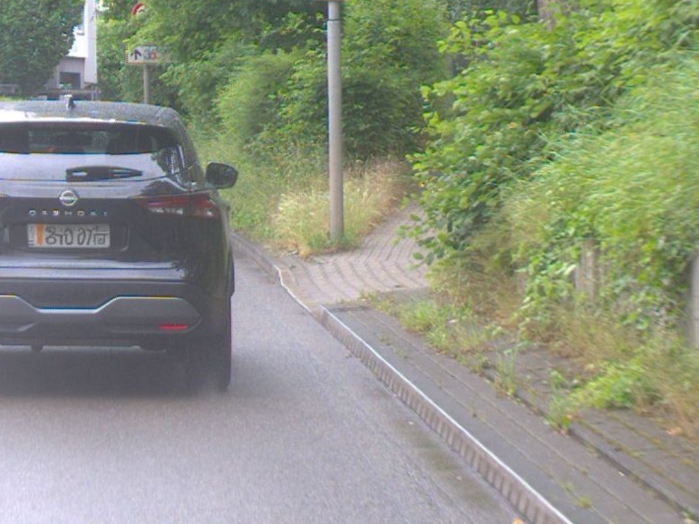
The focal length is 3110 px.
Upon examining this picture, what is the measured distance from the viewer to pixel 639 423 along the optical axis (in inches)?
525

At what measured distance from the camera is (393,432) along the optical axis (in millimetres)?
15090

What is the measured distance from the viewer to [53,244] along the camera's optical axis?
52.4 ft

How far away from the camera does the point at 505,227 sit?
67.3 ft

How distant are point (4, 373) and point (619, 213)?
131 inches

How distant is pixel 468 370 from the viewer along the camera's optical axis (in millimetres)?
16723

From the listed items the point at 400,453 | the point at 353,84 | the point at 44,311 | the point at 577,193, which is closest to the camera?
the point at 400,453

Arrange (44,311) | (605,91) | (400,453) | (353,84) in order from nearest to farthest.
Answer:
(400,453), (44,311), (605,91), (353,84)

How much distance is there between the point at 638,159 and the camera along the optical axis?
51.7 feet

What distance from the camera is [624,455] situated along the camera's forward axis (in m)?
12.8

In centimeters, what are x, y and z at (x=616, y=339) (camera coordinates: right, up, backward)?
(132, -38, -1561)

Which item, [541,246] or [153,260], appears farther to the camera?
[541,246]

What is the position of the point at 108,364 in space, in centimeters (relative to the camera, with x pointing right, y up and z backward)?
(-124, -53, -1601)

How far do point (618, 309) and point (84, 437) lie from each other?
9.39ft

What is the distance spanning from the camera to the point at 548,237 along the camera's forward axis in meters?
18.3

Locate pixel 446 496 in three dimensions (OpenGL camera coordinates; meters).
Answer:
(0.39, -0.94, -12.60)

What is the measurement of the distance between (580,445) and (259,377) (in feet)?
12.3

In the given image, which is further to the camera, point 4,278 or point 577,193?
point 577,193

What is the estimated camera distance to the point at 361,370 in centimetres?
1838

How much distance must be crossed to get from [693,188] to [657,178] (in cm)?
72

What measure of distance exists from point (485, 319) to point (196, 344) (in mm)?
2800

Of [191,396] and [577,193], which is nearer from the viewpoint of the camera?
[191,396]

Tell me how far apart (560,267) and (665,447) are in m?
5.51
